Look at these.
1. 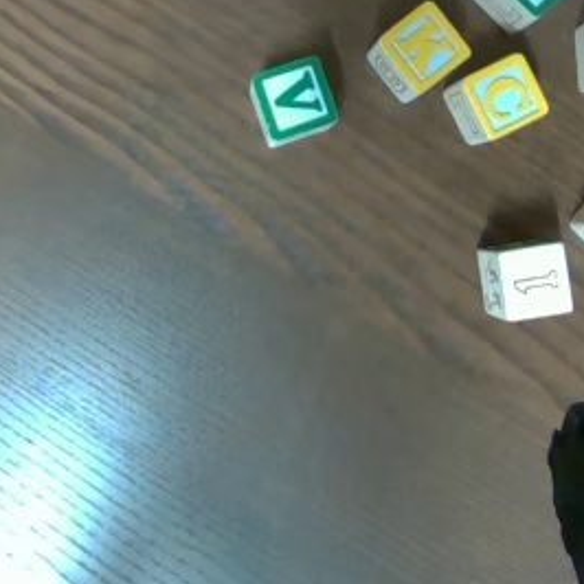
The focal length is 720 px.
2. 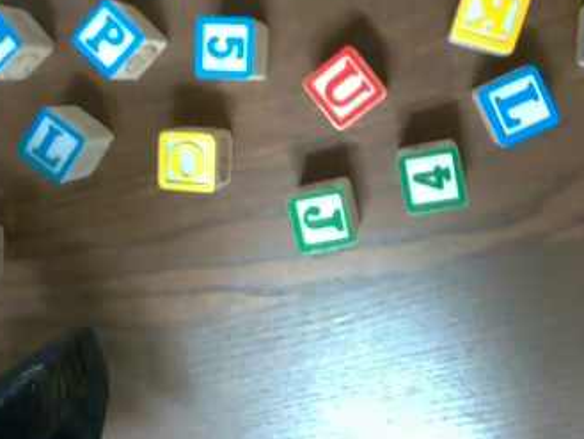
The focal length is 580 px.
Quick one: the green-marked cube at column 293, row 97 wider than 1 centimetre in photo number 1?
Yep.
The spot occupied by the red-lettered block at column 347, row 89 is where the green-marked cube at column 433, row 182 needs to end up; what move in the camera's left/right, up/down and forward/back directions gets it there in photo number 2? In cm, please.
4.2 centimetres to the left, 4.5 centimetres up and 0.1 centimetres forward.
